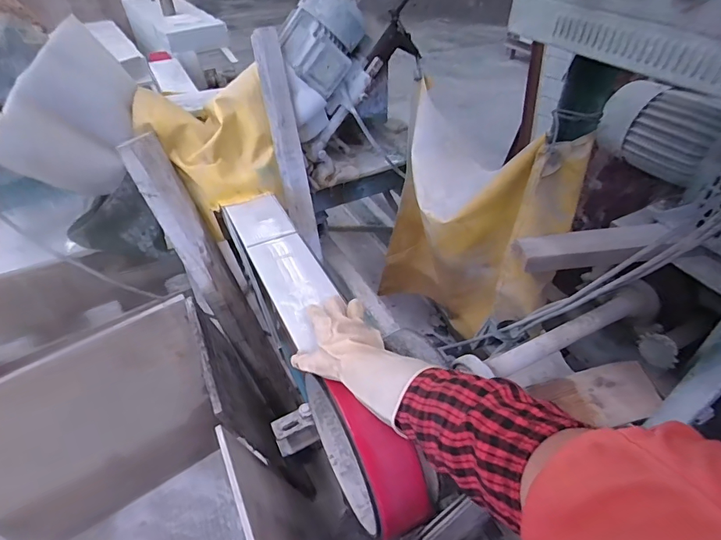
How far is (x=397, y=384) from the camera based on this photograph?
462mm

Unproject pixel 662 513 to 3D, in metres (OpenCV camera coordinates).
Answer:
(0.126, 0.102, 0.182)

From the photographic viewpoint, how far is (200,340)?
2.816ft

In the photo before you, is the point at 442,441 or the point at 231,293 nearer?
the point at 442,441

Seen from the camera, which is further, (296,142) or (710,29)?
(296,142)

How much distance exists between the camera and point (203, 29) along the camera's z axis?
81.73 inches

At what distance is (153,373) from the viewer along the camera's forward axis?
1.02 m

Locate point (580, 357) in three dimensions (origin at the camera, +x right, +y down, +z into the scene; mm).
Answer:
(552, 218, 1094)

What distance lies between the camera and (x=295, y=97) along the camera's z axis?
96.3 centimetres

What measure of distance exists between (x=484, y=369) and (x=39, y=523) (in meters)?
1.01

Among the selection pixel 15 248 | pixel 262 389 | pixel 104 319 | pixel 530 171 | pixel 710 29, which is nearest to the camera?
pixel 710 29

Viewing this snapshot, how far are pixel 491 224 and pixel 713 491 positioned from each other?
810 mm

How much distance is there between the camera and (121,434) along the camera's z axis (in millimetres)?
1019

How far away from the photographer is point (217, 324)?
104.9cm

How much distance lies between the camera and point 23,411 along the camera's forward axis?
880 millimetres

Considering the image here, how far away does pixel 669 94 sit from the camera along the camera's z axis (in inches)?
32.46

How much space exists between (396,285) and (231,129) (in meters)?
0.69

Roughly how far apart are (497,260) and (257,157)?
0.60 metres

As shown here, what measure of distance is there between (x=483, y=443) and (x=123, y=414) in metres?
0.95

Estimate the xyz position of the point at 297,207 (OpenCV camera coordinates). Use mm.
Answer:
(-145, -145, 1005)

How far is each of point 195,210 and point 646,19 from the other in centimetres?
82.6

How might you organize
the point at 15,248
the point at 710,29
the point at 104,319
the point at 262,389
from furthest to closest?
the point at 104,319 → the point at 262,389 → the point at 15,248 → the point at 710,29
